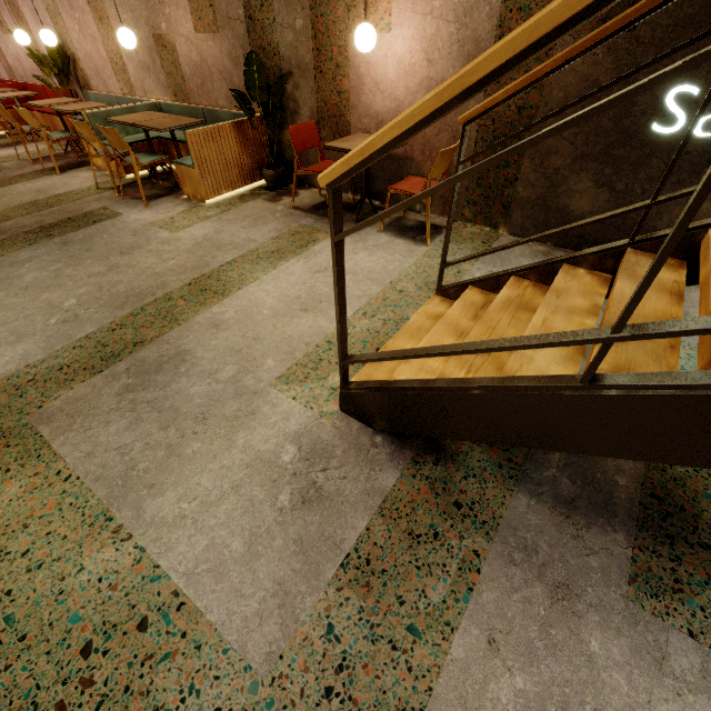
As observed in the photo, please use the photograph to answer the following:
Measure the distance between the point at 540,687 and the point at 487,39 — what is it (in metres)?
4.23

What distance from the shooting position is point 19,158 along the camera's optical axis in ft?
20.4

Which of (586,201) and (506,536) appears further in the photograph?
(586,201)

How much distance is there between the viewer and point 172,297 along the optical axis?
119 inches

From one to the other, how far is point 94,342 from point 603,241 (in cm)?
440

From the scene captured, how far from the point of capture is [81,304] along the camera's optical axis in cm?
296

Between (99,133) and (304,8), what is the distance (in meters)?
3.62

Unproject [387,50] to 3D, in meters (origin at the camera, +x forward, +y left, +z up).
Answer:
(3.48, -0.31, 2.98)

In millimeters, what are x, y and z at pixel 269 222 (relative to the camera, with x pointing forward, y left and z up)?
(4117, 997, 1538)

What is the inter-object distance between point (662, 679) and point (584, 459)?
0.86 meters

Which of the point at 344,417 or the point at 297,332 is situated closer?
the point at 344,417

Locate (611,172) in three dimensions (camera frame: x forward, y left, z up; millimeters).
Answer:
(3016, -2172, 1550)

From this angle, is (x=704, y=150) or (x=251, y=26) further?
(x=251, y=26)

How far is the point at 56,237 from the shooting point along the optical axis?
12.9 feet

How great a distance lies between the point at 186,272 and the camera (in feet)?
10.9

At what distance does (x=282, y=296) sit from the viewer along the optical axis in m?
3.01

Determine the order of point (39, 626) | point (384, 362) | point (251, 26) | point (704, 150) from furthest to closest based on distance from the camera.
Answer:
point (251, 26), point (704, 150), point (384, 362), point (39, 626)

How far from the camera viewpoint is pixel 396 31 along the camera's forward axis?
3346 mm

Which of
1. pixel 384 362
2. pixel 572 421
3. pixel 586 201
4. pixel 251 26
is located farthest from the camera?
pixel 251 26

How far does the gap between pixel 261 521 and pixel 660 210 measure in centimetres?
382

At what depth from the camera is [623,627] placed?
52.9 inches

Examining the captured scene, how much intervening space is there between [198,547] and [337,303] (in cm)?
124

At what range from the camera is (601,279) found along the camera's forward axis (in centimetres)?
192
